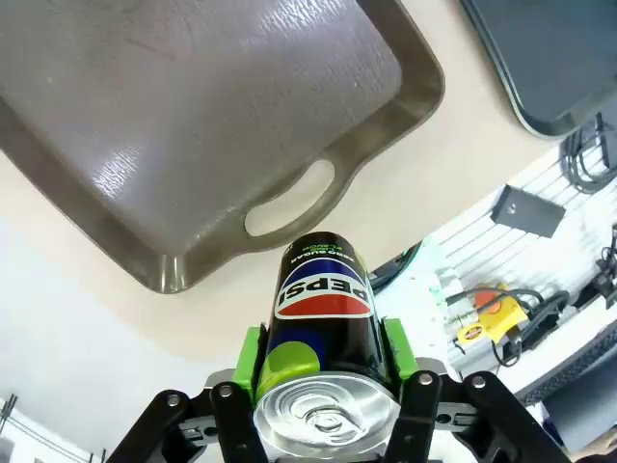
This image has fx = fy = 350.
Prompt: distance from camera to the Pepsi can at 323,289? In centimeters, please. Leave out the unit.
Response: 13.6

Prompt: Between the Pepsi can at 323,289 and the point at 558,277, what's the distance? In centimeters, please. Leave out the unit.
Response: 68.2

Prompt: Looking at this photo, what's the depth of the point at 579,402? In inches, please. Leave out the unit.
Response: 26.9

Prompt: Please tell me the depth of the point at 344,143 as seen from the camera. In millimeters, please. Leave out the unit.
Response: 246

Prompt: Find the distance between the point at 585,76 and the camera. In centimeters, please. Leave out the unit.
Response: 22.5

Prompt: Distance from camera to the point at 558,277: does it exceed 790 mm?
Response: No.

